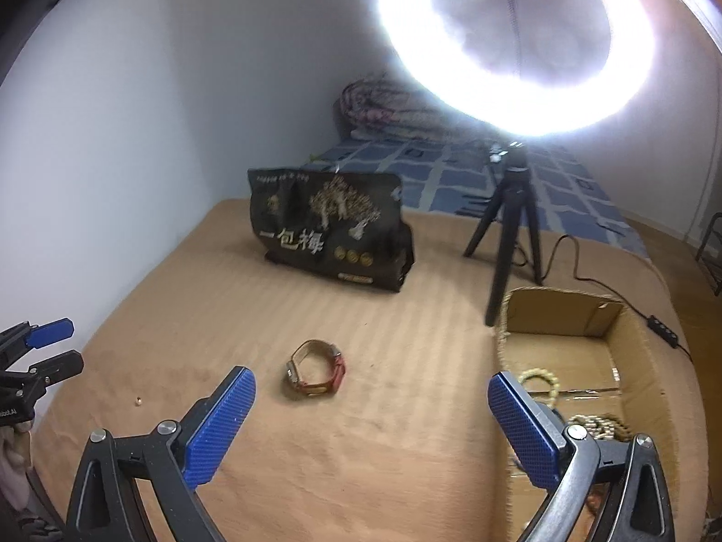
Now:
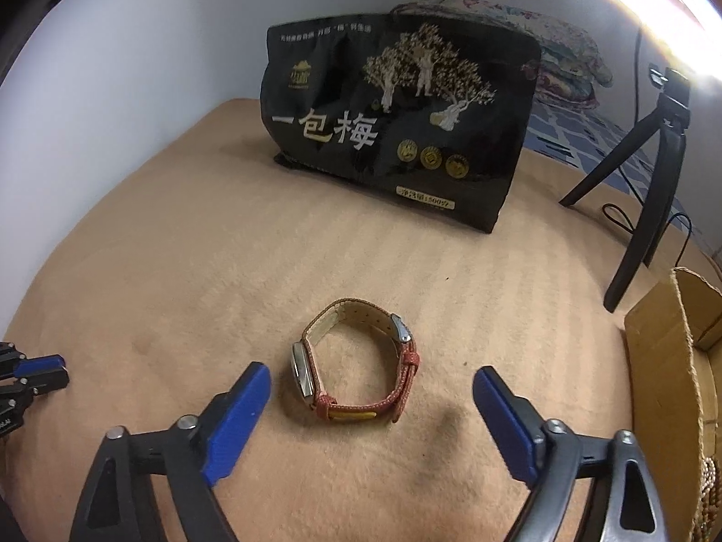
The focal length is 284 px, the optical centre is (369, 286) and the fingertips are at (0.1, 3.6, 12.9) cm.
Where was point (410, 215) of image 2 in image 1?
[348, 289]
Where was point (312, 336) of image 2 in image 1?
[296, 358]
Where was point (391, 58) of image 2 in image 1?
[322, 197]
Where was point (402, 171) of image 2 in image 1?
[339, 264]
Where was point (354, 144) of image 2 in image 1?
[311, 250]
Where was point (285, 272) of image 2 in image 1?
[279, 331]
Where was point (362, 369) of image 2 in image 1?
[321, 372]
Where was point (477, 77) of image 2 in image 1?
[369, 203]
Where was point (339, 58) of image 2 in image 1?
[294, 195]
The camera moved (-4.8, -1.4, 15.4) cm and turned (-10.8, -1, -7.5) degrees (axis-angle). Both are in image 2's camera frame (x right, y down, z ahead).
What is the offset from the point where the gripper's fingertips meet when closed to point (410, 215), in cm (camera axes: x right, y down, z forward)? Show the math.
Match in image 1: (348, 289)
Lens distortion: small
With the camera's turn undone = (348, 289) rotated by (10.8, 1, 7.5) degrees = (356, 233)
Parallax in x = 356 - 410 = -54 px
Pixels from centre = 356 - 369 = -13 px
Depth = (focal length × move right - pixels from centre × move ahead) / parallax = (284 × (-4.8) - (-13) × 15.4) / (-54) = (-1363.2 - (-200.2)) / (-54) = -1163 / (-54) = 21.5 cm
Right of the camera ≈ 3.2 cm
Down from the camera ≈ -5.5 cm
Offset = (right, down, depth) - fingertips = (3.2, -5.5, 21.5) - (0.1, 3.6, 12.9) = (3.1, -9.1, 8.6) cm
Is that point where the fingertips would close? no
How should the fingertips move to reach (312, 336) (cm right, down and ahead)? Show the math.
Match in image 1: (296, 358)
Lens distortion: too large to triangulate
Depth by eye ≈ 13.5 cm
Right of the camera = (x - centre x) × depth / focal length = (312 - 369) × 13.5 / 284 = -2.7 cm
Down from the camera = (y - centre y) × depth / focal length = (336 - 286) × 13.5 / 284 = 2.4 cm
Offset = (right, down, depth) - fingertips = (-2.7, 2.4, 13.5) - (0.1, 3.6, 12.9) = (-2.8, -1.2, 0.6) cm
Is that point where the fingertips would close? maybe
